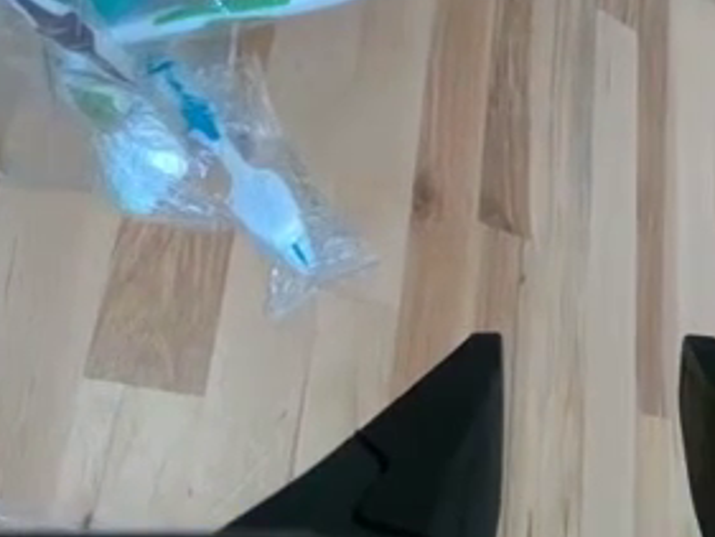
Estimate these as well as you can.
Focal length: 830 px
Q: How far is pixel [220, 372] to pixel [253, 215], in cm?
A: 16.6 cm
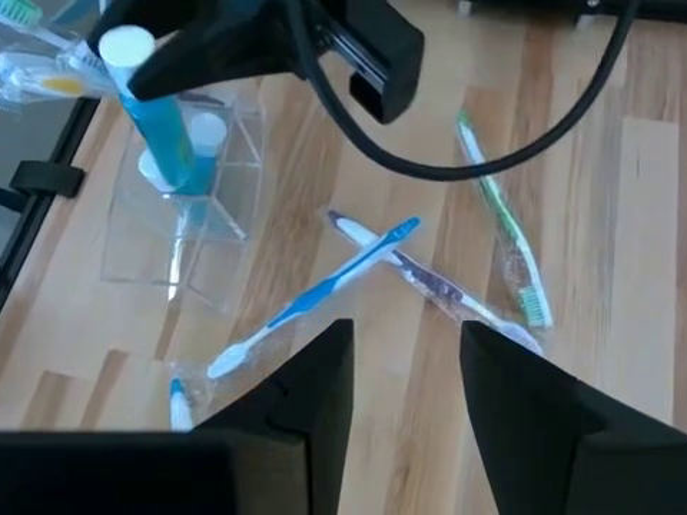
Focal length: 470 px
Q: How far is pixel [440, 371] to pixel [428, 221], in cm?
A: 11.4 cm
